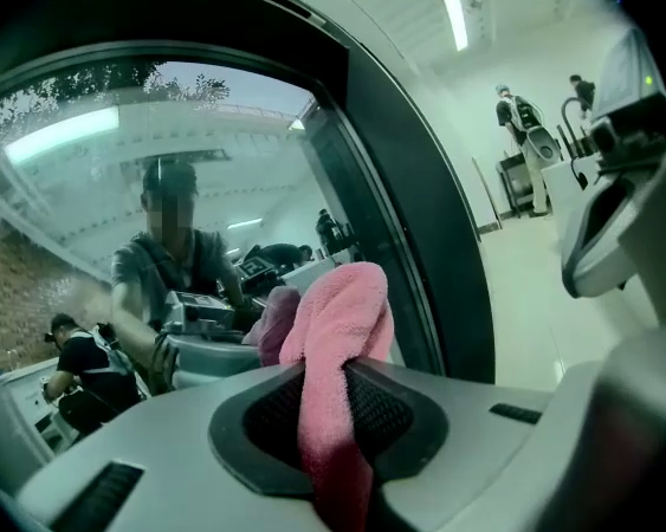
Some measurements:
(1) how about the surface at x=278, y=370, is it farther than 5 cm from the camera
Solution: yes
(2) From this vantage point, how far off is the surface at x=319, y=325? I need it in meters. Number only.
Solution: 0.096
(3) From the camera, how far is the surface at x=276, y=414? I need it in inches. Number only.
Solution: 2.4
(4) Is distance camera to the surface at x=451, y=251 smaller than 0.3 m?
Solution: yes
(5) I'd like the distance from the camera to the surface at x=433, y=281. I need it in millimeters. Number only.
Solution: 257
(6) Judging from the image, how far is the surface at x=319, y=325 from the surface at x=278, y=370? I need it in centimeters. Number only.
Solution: 3.2
